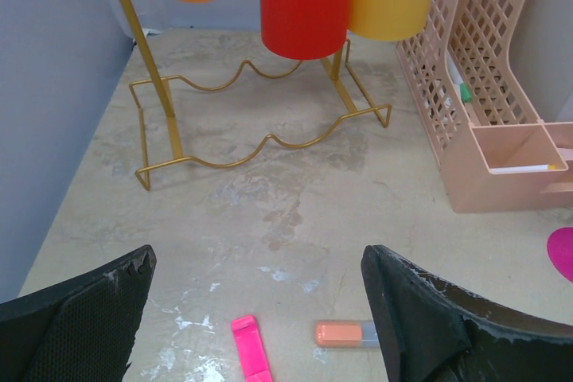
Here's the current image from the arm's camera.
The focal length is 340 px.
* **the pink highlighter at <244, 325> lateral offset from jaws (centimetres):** 3 to the left
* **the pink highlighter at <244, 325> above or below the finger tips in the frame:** below
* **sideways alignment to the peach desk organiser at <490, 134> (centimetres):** 24 to the right
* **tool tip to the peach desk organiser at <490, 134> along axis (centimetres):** 23
